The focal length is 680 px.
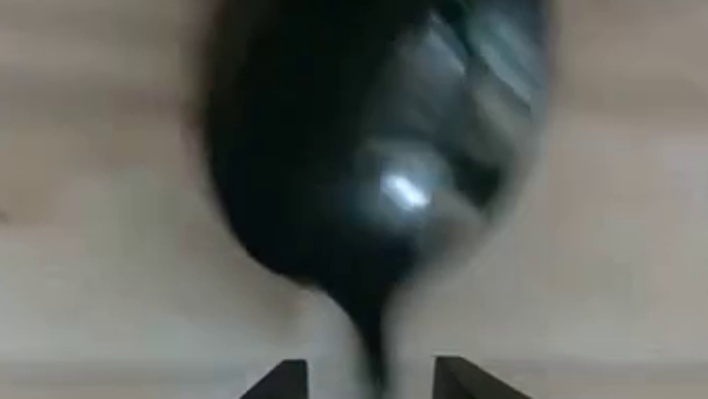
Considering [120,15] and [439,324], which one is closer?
[120,15]

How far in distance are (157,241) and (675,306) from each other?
0.303ft

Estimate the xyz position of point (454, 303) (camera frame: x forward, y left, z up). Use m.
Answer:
(0.117, -0.017, -0.018)

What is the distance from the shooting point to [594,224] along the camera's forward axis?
0.115 meters

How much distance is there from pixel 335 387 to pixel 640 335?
0.189 feet

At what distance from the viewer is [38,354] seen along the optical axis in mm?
109

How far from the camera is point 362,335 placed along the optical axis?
0.355 feet

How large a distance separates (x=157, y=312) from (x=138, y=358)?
0.034 ft

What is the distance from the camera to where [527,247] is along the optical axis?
0.115 metres

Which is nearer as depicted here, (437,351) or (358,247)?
(358,247)

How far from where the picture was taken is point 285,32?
0.087 metres

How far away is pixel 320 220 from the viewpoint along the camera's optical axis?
0.309 feet

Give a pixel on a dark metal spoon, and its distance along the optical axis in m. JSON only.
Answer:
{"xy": [374, 99], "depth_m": 0.089}

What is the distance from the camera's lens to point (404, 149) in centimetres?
9.1

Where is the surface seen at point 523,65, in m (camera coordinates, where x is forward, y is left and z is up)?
(0.092, -0.022, 0.017)

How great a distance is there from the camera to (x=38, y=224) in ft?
0.329

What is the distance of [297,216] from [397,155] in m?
0.016

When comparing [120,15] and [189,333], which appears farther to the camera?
[189,333]
